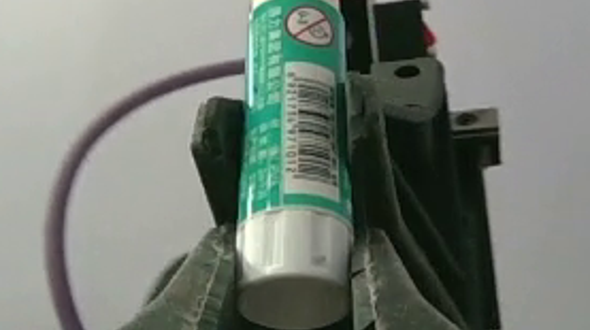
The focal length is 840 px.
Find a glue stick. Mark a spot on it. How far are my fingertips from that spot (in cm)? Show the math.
Where the fingertips would meet: at (308, 249), depth ~ 14.9 cm
Glue stick: at (295, 239), depth ~ 12.8 cm
Ahead = object depth - fingertip depth = 12.8 - 14.9 = -2.1 cm
Right of the fingertips ~ -0.1 cm
Down from the fingertips ~ -0.4 cm
Straight-line distance = sqrt(ahead**2 + right**2 + down**2) = sqrt((-2.1)**2 + (-0.1)**2 + (-0.4)**2) = 2.1 cm
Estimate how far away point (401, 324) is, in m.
0.098
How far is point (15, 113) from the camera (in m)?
0.780
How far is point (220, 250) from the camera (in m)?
0.133
